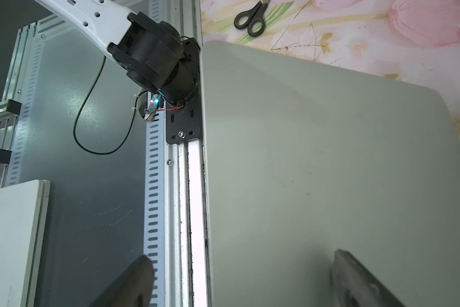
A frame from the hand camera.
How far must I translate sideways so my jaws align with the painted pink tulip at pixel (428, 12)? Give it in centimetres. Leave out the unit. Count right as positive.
27.9
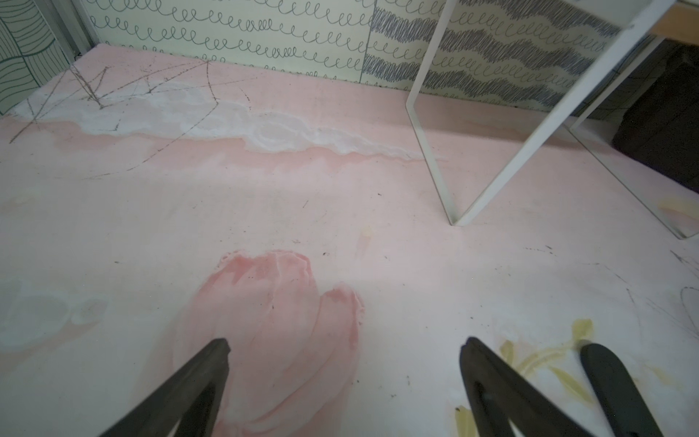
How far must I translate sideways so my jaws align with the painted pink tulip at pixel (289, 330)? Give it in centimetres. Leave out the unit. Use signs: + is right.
-3.4
